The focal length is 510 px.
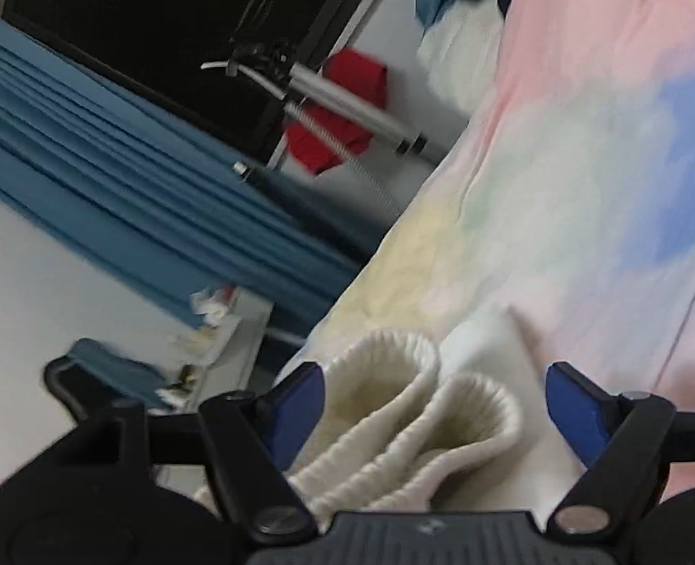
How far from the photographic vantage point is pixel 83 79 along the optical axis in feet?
5.451

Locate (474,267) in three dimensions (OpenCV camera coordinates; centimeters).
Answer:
(11.0, -1.3, 44.0)

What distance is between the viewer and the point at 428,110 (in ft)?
5.239

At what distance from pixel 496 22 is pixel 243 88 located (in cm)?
110.5

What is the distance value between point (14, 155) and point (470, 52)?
2052 mm

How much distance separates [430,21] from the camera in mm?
1247

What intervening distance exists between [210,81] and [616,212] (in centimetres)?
180.6

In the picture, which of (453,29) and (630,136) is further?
(453,29)

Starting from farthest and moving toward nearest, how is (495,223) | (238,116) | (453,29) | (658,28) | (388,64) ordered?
(238,116) > (388,64) > (453,29) > (495,223) > (658,28)

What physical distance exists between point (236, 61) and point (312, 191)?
0.655 metres

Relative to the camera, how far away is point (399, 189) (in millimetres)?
1730

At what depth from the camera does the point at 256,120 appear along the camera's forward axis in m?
1.856

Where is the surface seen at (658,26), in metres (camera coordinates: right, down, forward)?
(0.207, -0.177, 0.276)

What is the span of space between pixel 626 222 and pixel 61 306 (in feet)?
7.294

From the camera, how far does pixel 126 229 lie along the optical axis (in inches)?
82.16

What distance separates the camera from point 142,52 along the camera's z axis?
5.721ft

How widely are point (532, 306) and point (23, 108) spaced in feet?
7.332

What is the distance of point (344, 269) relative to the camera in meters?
1.992

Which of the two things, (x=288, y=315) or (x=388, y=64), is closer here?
(x=388, y=64)

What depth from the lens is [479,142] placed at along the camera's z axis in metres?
0.522

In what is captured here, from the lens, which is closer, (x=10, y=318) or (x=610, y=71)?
(x=610, y=71)

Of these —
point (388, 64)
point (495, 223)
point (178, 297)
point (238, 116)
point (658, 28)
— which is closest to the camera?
point (658, 28)

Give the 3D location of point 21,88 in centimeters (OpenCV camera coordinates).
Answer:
(-138.8, -75.5, 171.6)
